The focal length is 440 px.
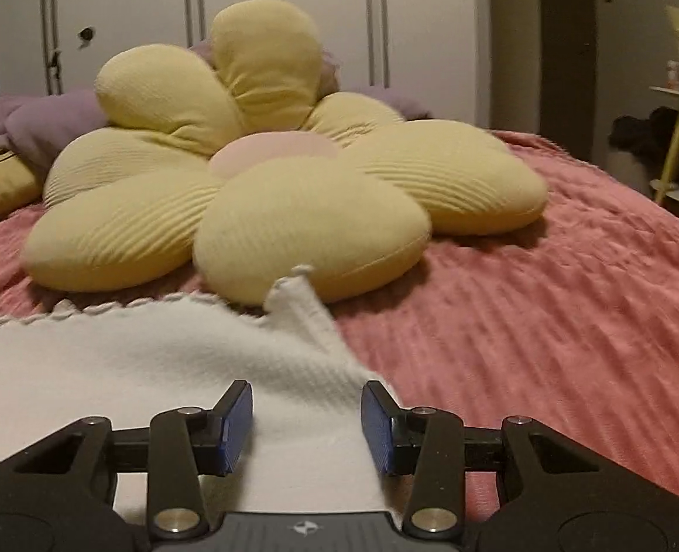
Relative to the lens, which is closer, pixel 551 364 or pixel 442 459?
pixel 442 459

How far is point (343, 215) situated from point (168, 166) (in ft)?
0.85

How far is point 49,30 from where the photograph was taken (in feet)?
5.17

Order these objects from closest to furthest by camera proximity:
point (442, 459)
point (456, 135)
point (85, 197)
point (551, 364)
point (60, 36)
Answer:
point (442, 459), point (551, 364), point (85, 197), point (456, 135), point (60, 36)

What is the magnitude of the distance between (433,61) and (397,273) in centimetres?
179.4

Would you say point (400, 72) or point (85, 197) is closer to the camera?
point (85, 197)

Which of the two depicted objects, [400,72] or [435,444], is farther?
[400,72]

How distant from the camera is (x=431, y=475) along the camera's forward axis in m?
0.07

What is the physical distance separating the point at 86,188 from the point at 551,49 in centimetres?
362.3

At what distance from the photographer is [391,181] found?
312mm

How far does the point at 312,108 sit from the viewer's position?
538mm

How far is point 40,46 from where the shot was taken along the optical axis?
5.270 ft

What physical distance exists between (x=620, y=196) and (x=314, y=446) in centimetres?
47.9

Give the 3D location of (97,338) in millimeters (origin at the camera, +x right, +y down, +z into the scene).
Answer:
(-115, 29, 184)

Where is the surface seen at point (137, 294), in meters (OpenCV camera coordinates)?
(-0.139, 0.012, 0.279)

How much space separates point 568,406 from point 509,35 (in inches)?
147.44

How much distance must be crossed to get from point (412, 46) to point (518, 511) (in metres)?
1.97

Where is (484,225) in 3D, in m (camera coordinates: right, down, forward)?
(0.106, -0.037, 0.305)

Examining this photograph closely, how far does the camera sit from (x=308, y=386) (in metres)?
0.15

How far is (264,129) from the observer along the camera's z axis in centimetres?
50.2

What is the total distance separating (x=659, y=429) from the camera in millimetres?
140

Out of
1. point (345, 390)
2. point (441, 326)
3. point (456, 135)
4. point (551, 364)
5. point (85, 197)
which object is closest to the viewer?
point (345, 390)

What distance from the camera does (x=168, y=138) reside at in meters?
0.44
